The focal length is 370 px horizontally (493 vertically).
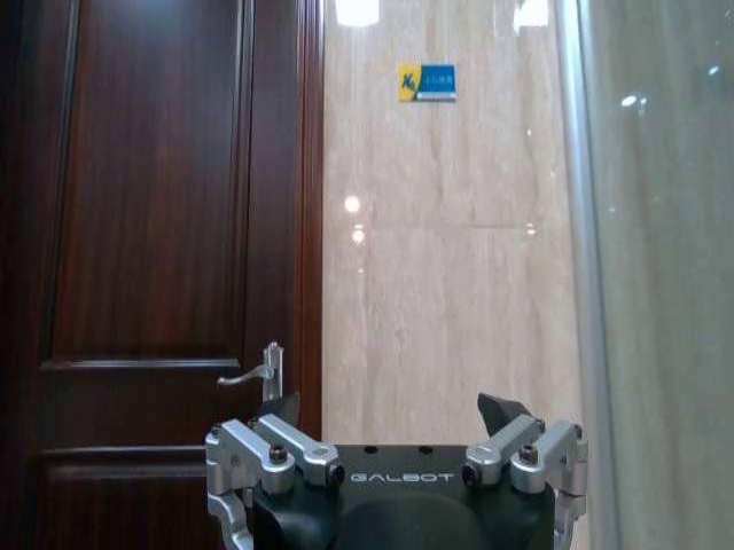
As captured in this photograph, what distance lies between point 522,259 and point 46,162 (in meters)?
1.067

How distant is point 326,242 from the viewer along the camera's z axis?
74.8 centimetres

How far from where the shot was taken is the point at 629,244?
667mm

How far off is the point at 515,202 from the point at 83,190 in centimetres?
95.7

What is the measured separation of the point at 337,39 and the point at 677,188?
2.201 ft

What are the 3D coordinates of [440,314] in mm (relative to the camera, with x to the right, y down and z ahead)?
(134, 51, 735)

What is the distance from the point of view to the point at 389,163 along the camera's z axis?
772 millimetres

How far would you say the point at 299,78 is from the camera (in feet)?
2.537

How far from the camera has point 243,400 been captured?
794 millimetres

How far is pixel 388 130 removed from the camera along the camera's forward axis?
78.1 cm

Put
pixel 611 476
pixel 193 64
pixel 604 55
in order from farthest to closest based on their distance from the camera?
pixel 193 64 → pixel 604 55 → pixel 611 476

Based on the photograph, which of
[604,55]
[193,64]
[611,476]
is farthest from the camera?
[193,64]

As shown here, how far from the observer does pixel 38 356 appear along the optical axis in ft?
2.611

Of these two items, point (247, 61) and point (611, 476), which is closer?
point (611, 476)

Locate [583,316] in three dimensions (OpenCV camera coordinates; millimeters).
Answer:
(402, 53, 713)

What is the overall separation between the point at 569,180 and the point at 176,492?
947 mm

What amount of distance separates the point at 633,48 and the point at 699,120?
152 millimetres

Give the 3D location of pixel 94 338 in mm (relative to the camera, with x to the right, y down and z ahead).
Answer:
(-605, 96, 806)

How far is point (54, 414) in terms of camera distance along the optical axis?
78.2 cm

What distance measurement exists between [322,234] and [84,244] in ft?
1.833

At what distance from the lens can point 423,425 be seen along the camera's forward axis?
0.706 m

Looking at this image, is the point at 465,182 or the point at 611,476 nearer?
the point at 611,476
